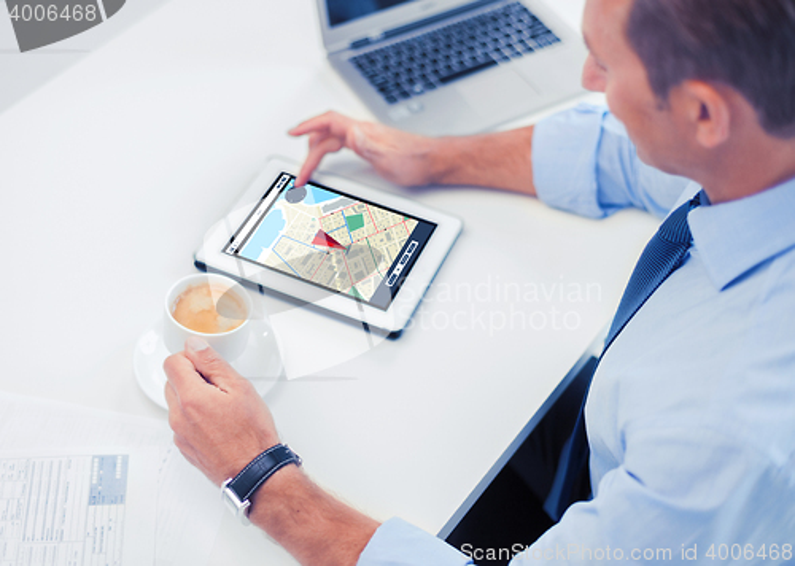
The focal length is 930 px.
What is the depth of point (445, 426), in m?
0.896
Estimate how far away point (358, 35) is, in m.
1.177
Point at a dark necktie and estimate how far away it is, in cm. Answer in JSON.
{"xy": [633, 299], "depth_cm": 87.9}
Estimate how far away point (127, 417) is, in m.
0.881
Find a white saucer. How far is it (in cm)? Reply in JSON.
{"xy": [245, 364], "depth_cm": 91.7}
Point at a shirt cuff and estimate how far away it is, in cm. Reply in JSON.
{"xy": [570, 159], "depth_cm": 106.0}
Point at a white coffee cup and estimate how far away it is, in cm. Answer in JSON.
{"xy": [215, 339], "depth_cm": 84.8}
